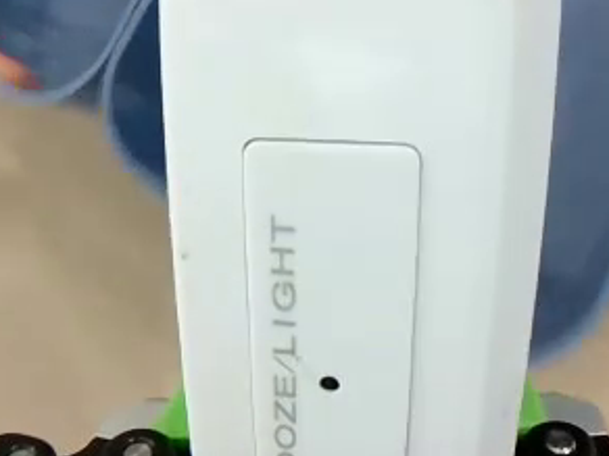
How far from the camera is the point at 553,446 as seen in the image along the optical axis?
104 mm

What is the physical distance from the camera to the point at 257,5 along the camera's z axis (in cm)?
7.7

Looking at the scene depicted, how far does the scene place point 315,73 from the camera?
0.08 metres

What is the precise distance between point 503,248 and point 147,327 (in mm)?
306

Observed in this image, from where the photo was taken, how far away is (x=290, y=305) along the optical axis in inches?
3.55

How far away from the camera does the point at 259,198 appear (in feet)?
0.28

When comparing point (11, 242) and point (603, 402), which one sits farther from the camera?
point (11, 242)

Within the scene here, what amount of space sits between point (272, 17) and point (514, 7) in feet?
0.08

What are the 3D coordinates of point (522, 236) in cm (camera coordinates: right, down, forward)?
(2.5, 0.1, 8.5)

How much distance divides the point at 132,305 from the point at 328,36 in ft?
1.03

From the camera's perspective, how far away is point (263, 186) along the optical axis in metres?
0.09

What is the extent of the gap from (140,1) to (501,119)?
0.23 m

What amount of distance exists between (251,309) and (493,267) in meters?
0.03

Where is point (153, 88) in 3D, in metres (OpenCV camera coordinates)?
(-0.063, -0.057, 0.302)

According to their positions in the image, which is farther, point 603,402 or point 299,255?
point 603,402

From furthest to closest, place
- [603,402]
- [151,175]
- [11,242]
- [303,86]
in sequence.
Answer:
1. [11,242]
2. [603,402]
3. [151,175]
4. [303,86]

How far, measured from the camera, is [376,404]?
94 millimetres

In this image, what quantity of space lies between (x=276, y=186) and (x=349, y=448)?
0.123ft

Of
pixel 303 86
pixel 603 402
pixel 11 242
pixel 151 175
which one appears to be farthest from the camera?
pixel 11 242

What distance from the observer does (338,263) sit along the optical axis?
8.7cm

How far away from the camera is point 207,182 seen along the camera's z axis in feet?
0.28

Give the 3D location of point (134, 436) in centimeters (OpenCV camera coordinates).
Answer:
(-2.6, 3.2, 11.0)

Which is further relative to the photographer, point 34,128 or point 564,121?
point 34,128
